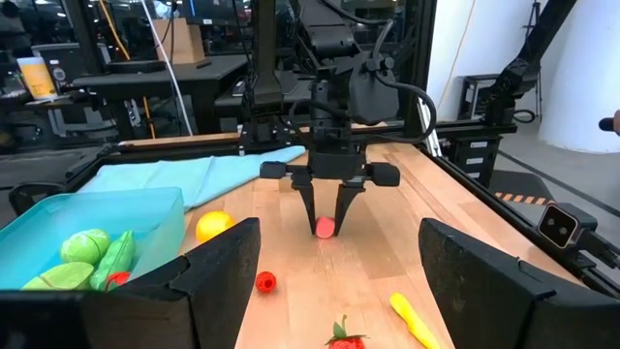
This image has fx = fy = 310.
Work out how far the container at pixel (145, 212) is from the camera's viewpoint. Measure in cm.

45.1

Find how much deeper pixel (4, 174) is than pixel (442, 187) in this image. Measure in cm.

208.7

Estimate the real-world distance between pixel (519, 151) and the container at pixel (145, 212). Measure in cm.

336.3

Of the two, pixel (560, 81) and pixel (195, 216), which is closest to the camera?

pixel (195, 216)

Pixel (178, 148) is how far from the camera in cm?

74.3

